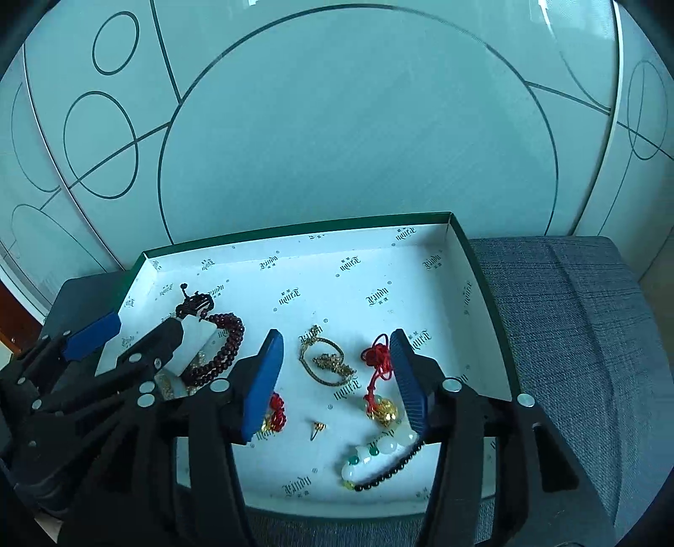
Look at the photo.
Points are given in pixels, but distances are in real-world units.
Going straight from pixel column 283, row 65 to pixel column 407, row 322 covers 8.7 in.
When pixel column 191, row 189 and pixel column 416, row 306 are compared by distance to the camera, the closer is pixel column 416, row 306.
Of pixel column 256, row 260 and pixel column 407, row 322, the more remote from the camera is pixel column 256, row 260.
Taking depth into account, pixel column 256, row 260 and pixel column 418, row 105 are 8.1 in apart.
Of the pair pixel column 283, row 65 and pixel column 243, row 378, the one farther out is pixel column 283, row 65.
The straight-line distance between pixel column 243, row 378 and pixel column 191, row 189 is 9.2 in.
Pixel column 418, row 105 lies at roughly 6.8 in from the camera.
